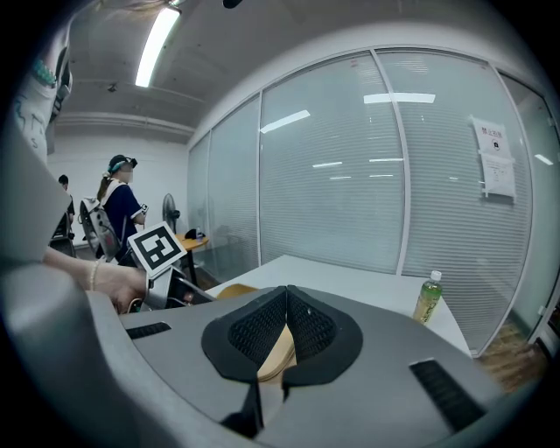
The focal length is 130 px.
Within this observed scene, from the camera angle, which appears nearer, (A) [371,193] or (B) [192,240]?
(A) [371,193]

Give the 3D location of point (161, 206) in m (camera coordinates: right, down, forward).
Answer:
(-2.308, -0.289, 1.942)

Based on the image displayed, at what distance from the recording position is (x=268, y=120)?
1.03 m

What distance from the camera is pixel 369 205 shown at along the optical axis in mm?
676

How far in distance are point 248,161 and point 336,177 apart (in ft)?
2.79

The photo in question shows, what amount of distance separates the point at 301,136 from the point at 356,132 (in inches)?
15.30

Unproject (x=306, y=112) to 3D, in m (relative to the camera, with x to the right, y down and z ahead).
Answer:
(0.166, -0.824, 0.826)

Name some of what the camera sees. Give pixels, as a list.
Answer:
- notice sheet (495,157)
- bottle (428,297)

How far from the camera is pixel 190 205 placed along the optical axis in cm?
215.7

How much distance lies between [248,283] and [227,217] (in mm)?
1018

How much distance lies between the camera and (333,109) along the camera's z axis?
0.72m

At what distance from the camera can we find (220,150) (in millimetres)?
1476

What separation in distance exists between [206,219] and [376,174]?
204.6 centimetres

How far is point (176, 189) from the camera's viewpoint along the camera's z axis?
6.982 feet

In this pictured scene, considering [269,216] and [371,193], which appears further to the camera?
[269,216]

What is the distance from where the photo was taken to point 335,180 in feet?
2.55

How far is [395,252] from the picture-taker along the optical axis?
23.72 inches
